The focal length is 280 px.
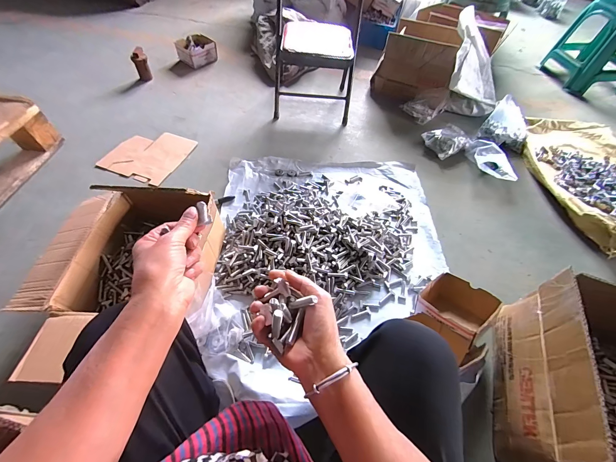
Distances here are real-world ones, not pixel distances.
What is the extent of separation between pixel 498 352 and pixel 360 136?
92.4cm

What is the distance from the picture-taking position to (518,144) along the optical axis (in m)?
1.18

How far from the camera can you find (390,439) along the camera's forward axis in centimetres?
25.7

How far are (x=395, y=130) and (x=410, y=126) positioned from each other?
0.08m

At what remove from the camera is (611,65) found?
1446mm

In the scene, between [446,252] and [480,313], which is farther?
[446,252]

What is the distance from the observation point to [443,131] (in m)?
1.16

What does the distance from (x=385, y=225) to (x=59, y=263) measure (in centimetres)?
86.0

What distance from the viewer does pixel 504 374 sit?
0.63 meters

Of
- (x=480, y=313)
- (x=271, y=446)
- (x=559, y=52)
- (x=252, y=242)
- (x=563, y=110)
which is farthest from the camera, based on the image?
(x=559, y=52)

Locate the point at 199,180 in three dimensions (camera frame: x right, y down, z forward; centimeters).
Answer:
(-38.9, -18.1, 100.8)

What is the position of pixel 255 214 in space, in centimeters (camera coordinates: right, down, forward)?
(-16.5, -5.3, 89.1)

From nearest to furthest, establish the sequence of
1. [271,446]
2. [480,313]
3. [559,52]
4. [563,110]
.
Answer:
[271,446] → [480,313] → [563,110] → [559,52]

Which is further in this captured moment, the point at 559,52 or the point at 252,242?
the point at 559,52

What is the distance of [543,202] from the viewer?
1021 mm

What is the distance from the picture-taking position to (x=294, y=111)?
4.266ft

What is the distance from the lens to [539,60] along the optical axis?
1664 millimetres

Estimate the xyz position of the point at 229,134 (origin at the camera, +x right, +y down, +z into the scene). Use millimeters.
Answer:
(-326, -402, 1172)

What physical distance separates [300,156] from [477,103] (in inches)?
35.09

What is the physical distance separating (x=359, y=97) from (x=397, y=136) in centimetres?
33.0

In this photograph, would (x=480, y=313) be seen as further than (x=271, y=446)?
Yes

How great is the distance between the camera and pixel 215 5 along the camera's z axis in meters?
2.03

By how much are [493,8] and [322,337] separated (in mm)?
1992
